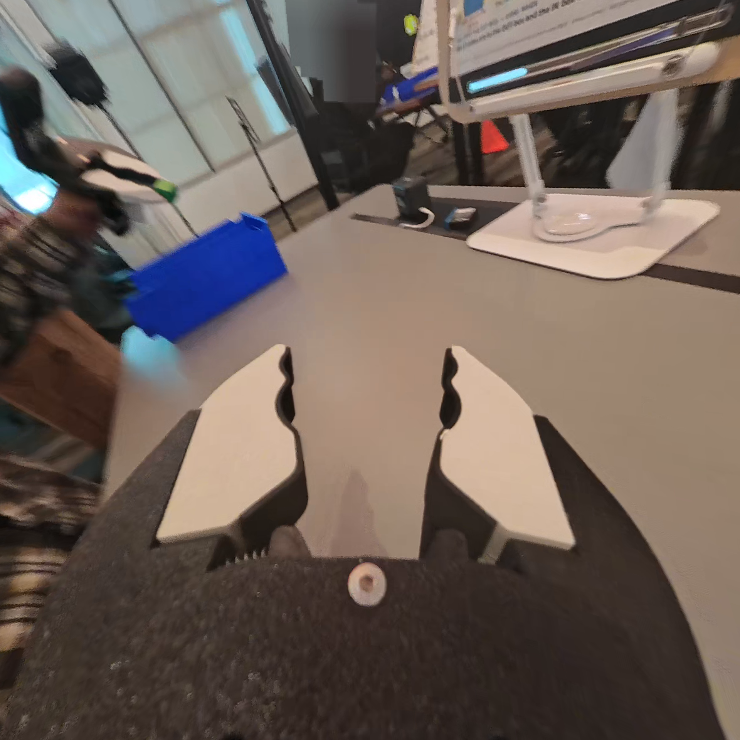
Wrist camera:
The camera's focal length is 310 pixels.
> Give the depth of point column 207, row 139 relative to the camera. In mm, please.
4141 mm.
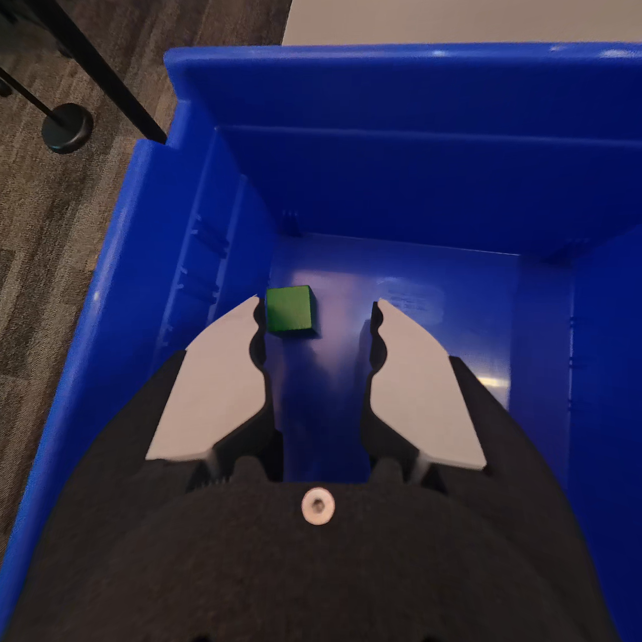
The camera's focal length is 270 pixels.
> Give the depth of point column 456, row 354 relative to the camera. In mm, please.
159 mm.
